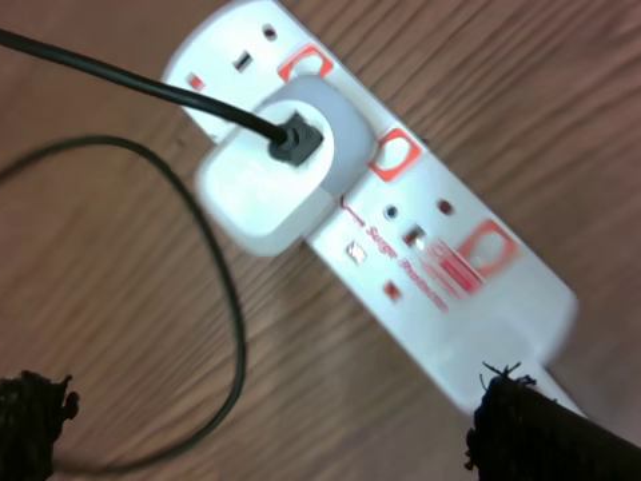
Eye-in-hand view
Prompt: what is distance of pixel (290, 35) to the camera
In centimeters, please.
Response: around 19.5 centimeters

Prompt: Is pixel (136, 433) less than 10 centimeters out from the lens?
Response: nope

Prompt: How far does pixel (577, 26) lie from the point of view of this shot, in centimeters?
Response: around 19.7 centimeters

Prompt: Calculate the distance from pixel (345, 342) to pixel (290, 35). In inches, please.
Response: around 5.8 inches

